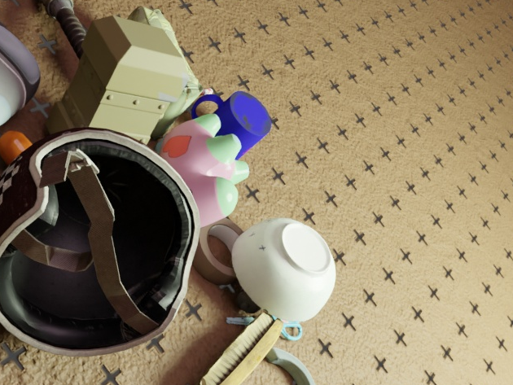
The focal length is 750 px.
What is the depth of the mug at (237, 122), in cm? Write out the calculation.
Edge pixels: (202, 94), (256, 144)
Real size across the line of sight ~ 11.2 cm
Size in pixels = sqrt((256 - 202)**2 + (144 - 94)**2) = 74 px
Depth = focal length * real size / size in pixels = 750 * 11.2 / 74 = 113.5 cm
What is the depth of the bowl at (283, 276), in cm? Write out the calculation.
Edge pixels: (233, 268), (335, 268)
Real size across the line of sight ~ 14.1 cm
Size in pixels = 335 - 233 = 102 px
Depth = focal length * real size / size in pixels = 750 * 14.1 / 102 = 103.7 cm
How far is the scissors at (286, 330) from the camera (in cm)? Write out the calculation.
Edge pixels: (225, 321), (302, 332)
Real size across the line of sight ~ 10.9 cm
Size in pixels = sqrt((302 - 225)**2 + (332 - 321)**2) = 78 px
Depth = focal length * real size / size in pixels = 750 * 10.9 / 78 = 104.8 cm
